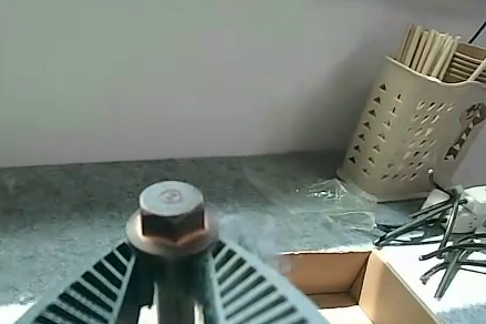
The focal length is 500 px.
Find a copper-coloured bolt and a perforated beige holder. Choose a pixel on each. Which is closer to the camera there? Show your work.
Copper-coloured bolt: pixel (173, 282), depth ≈ 11.7 cm
Perforated beige holder: pixel (426, 121), depth ≈ 56.6 cm
Compare the depths: 11.7 < 56.6
Closer to the camera: copper-coloured bolt
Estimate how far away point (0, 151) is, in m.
0.483
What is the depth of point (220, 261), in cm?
11.4
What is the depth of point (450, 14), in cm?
64.3
